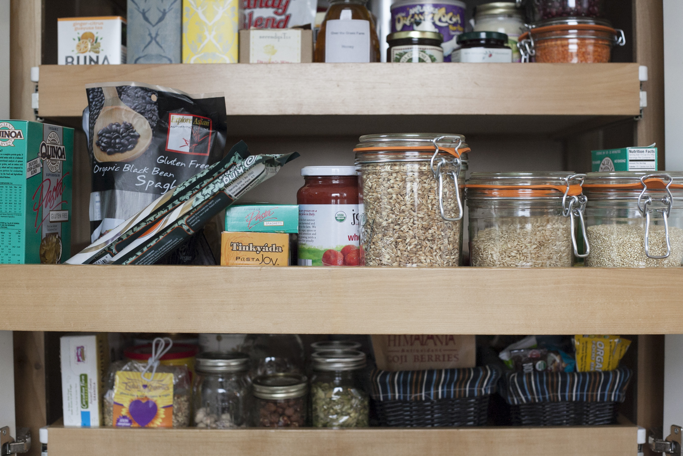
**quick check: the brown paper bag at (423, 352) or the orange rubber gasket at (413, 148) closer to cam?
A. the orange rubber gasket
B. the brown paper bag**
A

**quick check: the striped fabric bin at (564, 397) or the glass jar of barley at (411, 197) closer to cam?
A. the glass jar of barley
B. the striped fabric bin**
A

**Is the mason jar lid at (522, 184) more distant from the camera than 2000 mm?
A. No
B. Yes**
A

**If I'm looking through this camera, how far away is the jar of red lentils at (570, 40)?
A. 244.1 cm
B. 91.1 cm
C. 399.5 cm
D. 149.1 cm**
B

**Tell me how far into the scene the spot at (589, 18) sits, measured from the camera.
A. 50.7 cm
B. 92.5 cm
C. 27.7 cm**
B

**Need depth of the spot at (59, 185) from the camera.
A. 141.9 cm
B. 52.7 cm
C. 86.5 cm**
C

